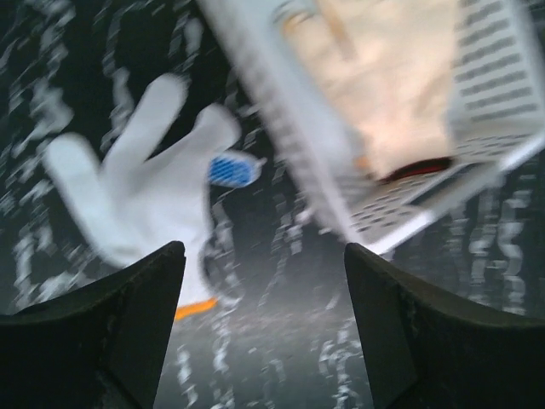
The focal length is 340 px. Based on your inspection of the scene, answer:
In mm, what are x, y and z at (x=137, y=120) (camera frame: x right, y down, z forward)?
(-106, -71, 273)

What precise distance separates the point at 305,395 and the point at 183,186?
24.8 centimetres

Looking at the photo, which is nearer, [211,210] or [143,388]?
[143,388]

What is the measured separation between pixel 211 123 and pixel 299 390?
27.1 cm

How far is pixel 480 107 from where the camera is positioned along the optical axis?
0.32 m

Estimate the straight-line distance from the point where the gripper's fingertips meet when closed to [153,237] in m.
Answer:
0.13

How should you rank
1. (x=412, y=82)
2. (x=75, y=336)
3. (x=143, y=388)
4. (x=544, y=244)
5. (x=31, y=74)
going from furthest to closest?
(x=544, y=244) > (x=412, y=82) > (x=31, y=74) > (x=143, y=388) > (x=75, y=336)

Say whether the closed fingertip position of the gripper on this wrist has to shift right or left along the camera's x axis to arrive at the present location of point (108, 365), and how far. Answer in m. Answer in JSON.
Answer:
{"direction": "left", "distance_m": 0.037}

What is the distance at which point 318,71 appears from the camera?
28.5 centimetres

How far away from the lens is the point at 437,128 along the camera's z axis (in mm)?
294

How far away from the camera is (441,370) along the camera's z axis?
2.66 inches

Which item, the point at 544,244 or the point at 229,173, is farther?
the point at 544,244

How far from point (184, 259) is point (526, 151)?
287 millimetres

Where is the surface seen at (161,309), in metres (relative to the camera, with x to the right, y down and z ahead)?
(-0.037, 0.036, 0.118)

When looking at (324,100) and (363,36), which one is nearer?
(363,36)

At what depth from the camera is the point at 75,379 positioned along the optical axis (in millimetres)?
67

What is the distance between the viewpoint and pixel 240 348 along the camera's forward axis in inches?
12.35

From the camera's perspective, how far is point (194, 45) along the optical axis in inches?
11.12

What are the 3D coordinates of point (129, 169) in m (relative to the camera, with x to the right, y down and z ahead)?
(-0.109, -0.031, 0.265)

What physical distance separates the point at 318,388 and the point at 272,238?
16.5cm

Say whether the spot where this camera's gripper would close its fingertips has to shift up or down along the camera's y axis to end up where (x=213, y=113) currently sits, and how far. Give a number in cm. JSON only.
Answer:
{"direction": "up", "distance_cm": 9.9}

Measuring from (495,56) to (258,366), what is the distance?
352mm

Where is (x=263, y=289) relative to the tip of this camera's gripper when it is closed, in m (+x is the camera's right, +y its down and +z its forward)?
(-0.002, 0.058, 0.165)

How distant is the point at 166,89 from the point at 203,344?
0.23 metres

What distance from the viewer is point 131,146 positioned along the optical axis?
270 millimetres

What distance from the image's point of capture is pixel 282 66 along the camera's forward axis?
0.30 meters

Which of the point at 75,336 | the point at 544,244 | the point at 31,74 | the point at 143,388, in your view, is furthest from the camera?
the point at 544,244
